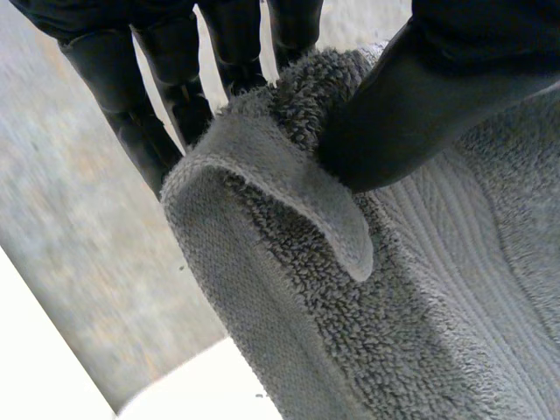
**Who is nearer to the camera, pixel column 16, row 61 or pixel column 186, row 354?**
pixel column 16, row 61

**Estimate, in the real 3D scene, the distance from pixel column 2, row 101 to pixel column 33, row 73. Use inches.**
2.6

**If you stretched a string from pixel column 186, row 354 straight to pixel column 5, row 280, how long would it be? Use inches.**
13.0

